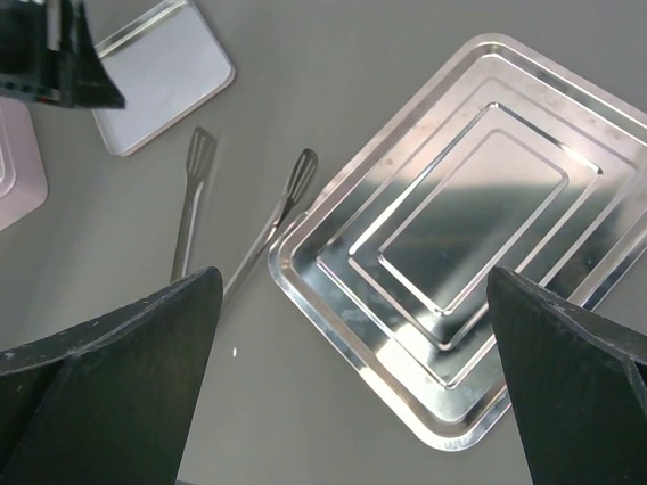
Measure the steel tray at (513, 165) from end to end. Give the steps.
Physical span ≈ 34.8 cm
Edges: (354, 367), (602, 91)
Span in the image = √((602 − 354)² + (367 − 91)²) = 371 px
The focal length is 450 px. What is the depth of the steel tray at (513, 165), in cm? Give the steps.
Depth = focal length × physical span ÷ span in the image = 450 × 34.8 ÷ 371 = 42.2 cm
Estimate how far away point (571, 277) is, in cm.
38.2
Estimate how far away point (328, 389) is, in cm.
40.0
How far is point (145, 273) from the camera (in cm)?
48.2
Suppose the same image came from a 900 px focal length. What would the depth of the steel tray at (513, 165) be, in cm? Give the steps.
Depth = focal length × physical span ÷ span in the image = 900 × 34.8 ÷ 371 = 84.4 cm
